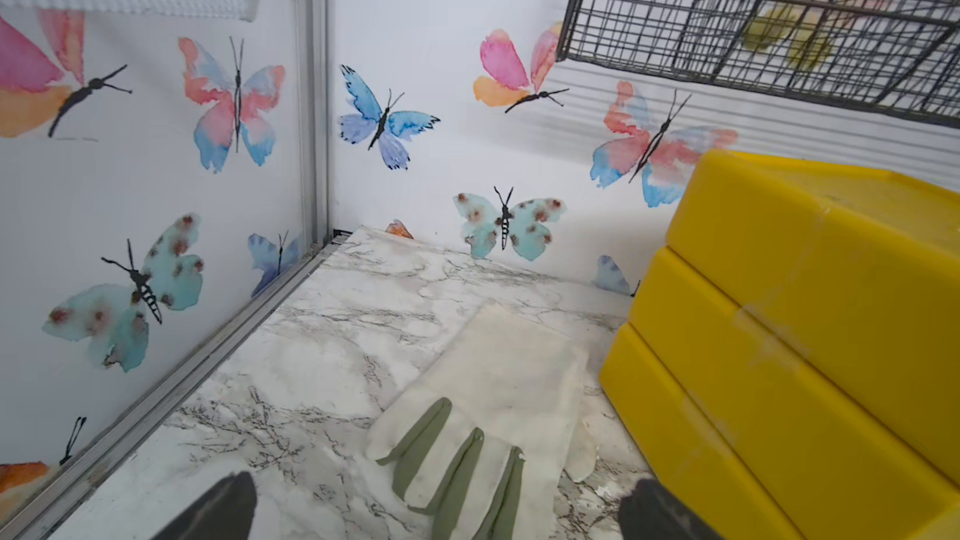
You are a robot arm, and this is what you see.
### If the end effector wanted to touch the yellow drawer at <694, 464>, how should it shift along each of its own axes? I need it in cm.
right 18.1 / down 14.7 / forward 12.4

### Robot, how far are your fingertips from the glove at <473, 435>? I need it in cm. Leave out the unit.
23.4

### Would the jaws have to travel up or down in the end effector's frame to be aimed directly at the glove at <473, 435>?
down

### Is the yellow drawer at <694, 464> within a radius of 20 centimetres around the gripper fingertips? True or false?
false

